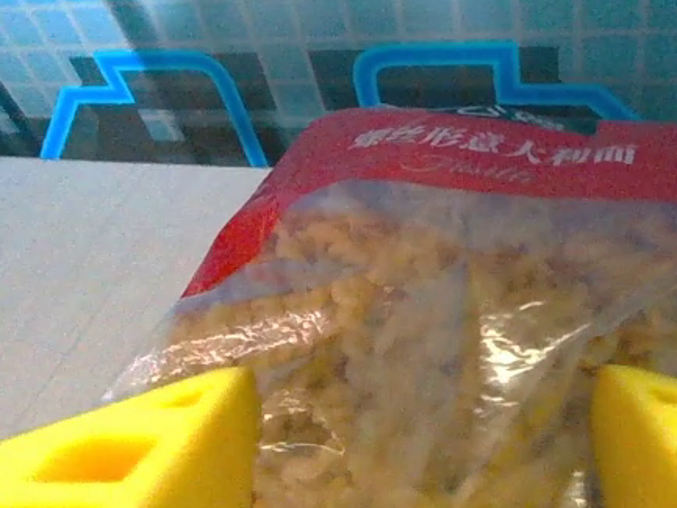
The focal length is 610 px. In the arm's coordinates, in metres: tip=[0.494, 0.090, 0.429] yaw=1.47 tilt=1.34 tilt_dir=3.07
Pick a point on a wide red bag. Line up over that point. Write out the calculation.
Wide red bag: at (429, 282)
Spot straight below the gripper: (441, 457)
Error right in the picture ≈ -0.001 m
Error up in the picture ≈ 0.035 m
Picture right, in the arm's axes = (cos(yaw), sin(yaw)) = (cos(1.47), sin(1.47)) = (0.101, 0.995)
Picture up, in the arm's axes = (-sin(yaw), cos(yaw)) = (-0.995, 0.101)
Move = error right * picture right + error up * picture up = -0.001 * (0.101, 0.995) + 0.035 * (-0.995, 0.101) = (-0.035, 0.003) m
Target = tip + move = (0.494, 0.090) + (-0.035, 0.003) = (0.459, 0.093) m
Distance to move = sqrt((-0.035)^2 + 0.003^2) = 0.035 m
Lined up before moving (within 0.02 m)? 0.035 >= 0.02, so no
